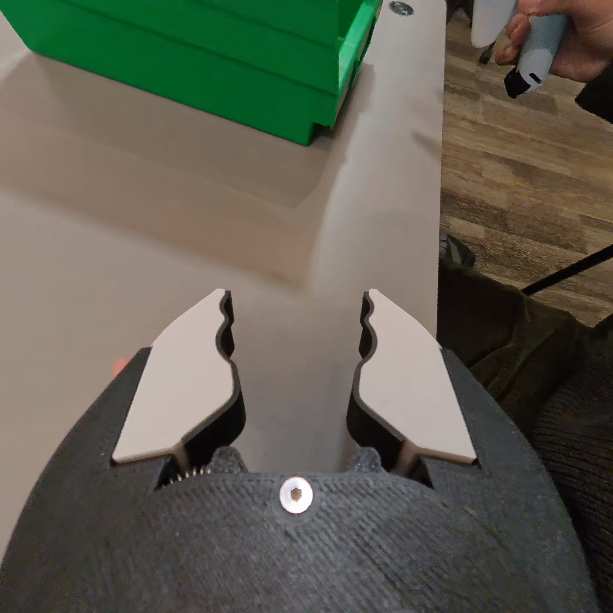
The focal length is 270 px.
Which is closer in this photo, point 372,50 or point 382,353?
point 382,353

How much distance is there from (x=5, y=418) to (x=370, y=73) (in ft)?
1.394

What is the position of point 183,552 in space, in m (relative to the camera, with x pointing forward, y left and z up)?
(0.042, 0.020, -0.039)

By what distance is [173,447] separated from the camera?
60 millimetres

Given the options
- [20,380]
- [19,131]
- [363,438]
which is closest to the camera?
[363,438]

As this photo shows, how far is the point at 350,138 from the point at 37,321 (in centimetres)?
28.3

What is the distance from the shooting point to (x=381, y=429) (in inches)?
2.62

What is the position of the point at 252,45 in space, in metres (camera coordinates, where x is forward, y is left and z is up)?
(0.184, 0.036, 0.175)

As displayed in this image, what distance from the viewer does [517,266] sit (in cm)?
117.6

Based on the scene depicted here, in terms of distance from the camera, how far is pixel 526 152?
1485 millimetres

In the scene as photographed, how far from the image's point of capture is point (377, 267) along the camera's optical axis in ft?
0.686

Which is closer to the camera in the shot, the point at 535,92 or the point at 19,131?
the point at 19,131

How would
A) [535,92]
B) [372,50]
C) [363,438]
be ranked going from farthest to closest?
[535,92] → [372,50] → [363,438]

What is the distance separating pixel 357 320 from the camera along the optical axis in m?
0.190

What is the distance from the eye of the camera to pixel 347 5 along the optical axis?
297 mm

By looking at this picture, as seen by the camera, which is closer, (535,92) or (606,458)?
(606,458)

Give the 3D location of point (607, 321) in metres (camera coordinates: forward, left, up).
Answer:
(0.280, -0.306, -0.016)

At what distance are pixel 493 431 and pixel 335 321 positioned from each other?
12.6cm

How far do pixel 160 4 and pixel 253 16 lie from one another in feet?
0.214

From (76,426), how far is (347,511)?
0.216 ft

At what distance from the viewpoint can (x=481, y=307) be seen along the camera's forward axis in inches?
12.38

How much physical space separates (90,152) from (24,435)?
7.98 inches

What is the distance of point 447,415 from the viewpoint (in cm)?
6.9
